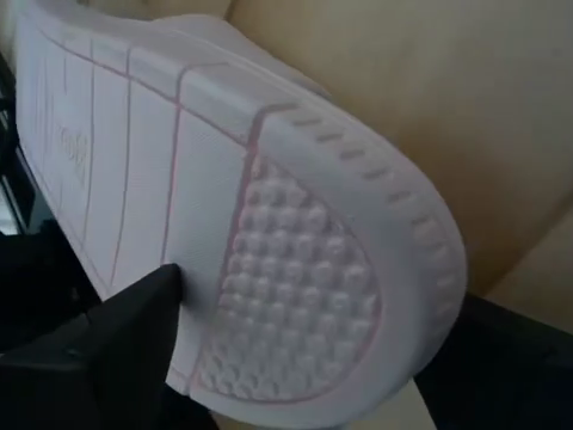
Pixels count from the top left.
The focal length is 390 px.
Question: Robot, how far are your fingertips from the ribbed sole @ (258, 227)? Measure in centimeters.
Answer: Roughly 3.3 cm

